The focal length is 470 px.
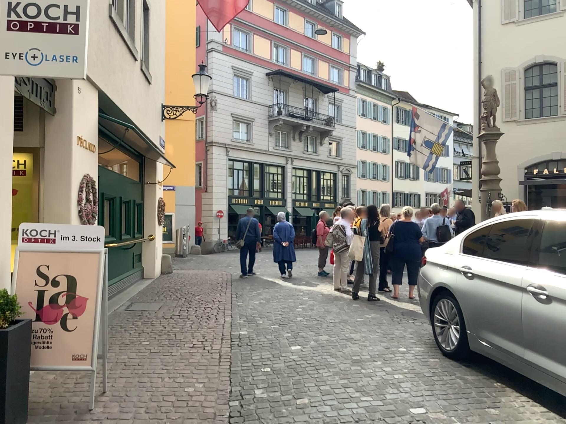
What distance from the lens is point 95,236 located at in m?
3.72

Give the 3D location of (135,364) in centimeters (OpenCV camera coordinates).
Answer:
(-133, 142, 439)

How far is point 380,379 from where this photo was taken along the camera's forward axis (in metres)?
4.00

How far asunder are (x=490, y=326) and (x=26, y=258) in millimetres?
3708

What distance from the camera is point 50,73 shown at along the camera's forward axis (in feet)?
11.0

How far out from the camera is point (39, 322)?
351 centimetres

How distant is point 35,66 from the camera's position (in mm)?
3326

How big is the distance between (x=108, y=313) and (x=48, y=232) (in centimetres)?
80

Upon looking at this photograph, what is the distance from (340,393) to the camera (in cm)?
372

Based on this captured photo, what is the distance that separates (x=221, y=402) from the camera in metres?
3.66

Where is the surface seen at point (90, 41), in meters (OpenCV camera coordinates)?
(-1.35, -1.23, 3.40)

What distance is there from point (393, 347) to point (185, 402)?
7.64 ft

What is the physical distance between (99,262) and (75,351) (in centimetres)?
67

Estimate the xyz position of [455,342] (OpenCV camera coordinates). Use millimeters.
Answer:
(1672, 1230, 4453)

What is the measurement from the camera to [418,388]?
3777 mm

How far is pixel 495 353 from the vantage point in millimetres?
3848
